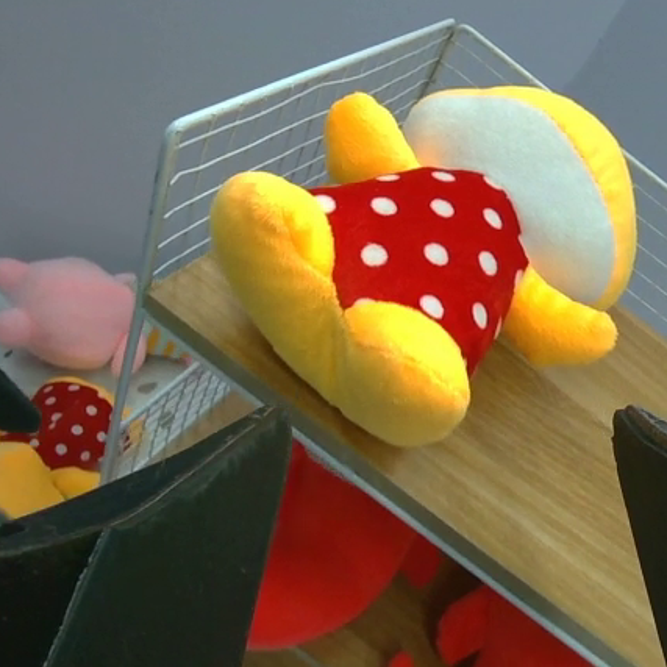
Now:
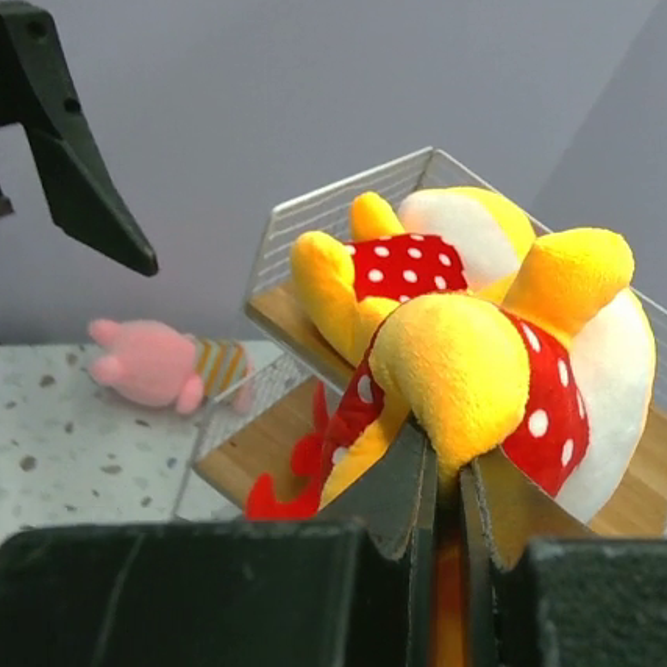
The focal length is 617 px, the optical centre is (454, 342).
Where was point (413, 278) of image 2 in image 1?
[440, 258]
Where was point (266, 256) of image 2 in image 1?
[169, 216]
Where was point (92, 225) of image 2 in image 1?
moved
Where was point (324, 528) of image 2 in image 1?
on the gripper
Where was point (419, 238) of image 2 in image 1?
[447, 178]
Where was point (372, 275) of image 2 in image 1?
[368, 255]
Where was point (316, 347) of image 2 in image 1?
[272, 375]
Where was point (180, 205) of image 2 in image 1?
[95, 104]
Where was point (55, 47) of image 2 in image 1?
out of view
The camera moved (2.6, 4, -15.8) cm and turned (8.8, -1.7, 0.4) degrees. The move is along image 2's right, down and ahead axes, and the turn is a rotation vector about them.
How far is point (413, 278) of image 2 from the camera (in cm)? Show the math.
In image 1: (440, 258)
Lens distortion: small
Without the rotation = (440, 258) rotated by (-8.8, 1.7, -0.4) degrees = (458, 353)
Disparity in y = 353 - 278 = 75 px
Pixels from centre = 353 - 342 = 11 px
Depth = (focal length · move down - pixels from centre · move ahead) / disparity = (617 · 4 - 11 · (-15.8)) / 75 = (2468 - (-173.8)) / 75 = 2641.8 / 75 = 35.2 cm
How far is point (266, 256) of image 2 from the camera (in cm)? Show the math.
In image 1: (169, 216)
Lens distortion: small
Without the rotation = (169, 216) rotated by (-8.8, 1.7, -0.4) degrees = (195, 315)
Disparity in x = 195 - 266 = -71 px
Pixels from centre = 195 - 454 = -259 px
Depth = (focal length · move right - pixels from centre · move ahead) / disparity = (617 · 2.6 - (-259) · (-15.8)) / (-71) = (1604.2 - 4092.2) / (-71) = -2488 / (-71) = 35.0 cm
